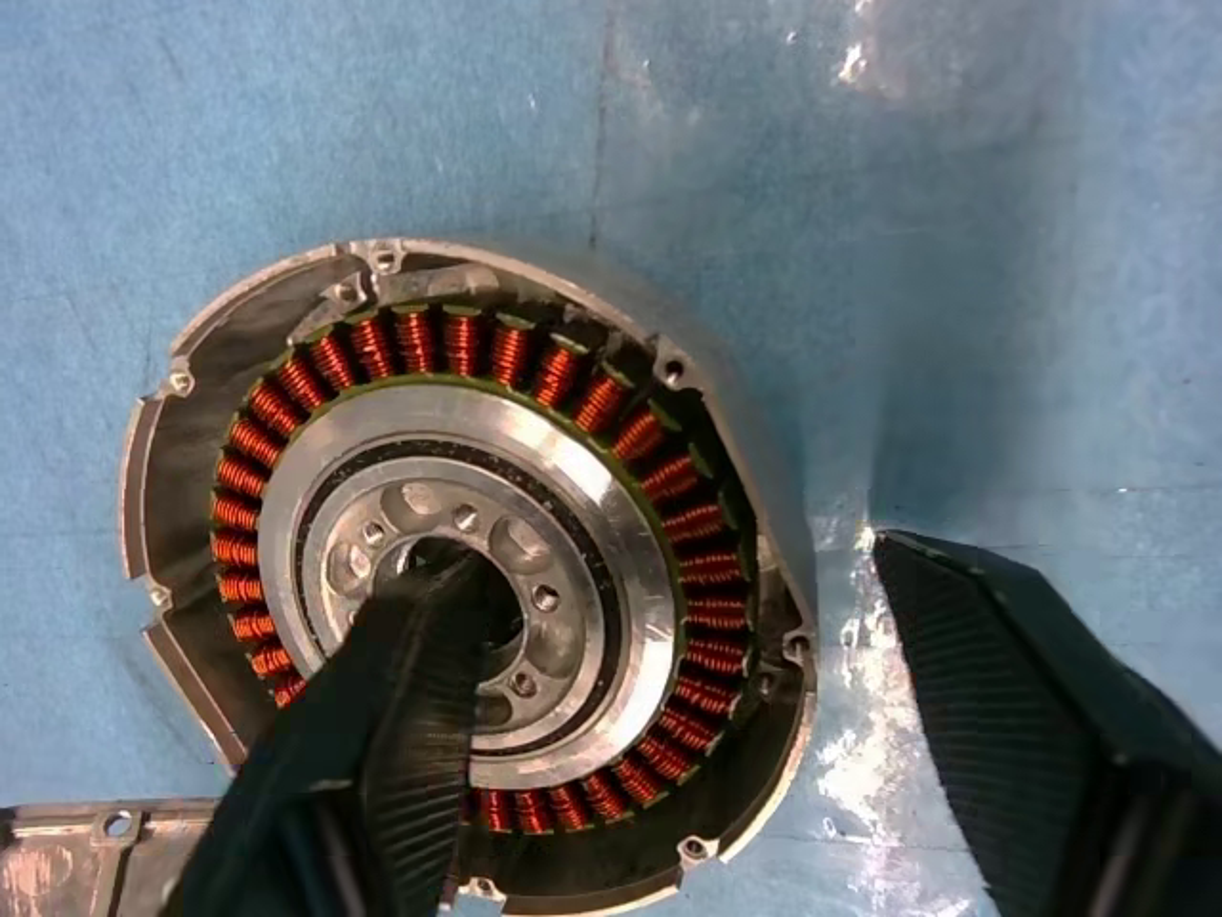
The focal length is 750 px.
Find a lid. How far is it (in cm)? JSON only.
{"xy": [107, 824], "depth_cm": 10.7}
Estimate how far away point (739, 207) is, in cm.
10.6
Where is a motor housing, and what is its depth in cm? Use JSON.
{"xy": [566, 512], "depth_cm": 9.3}
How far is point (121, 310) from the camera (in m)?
0.15
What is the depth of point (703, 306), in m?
0.11
